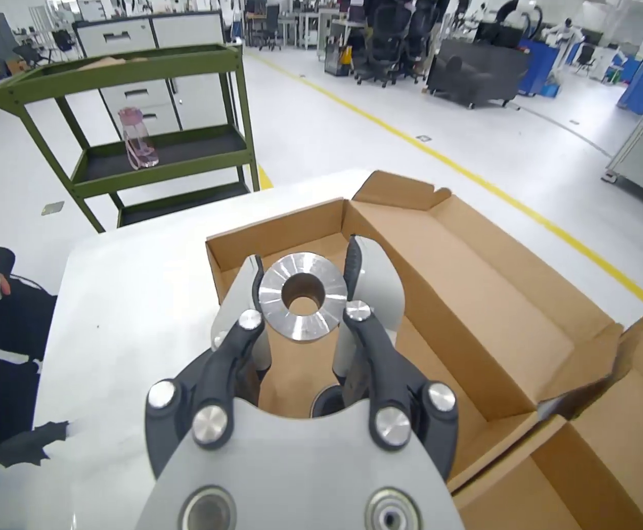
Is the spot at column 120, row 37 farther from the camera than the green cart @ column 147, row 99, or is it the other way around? The green cart @ column 147, row 99
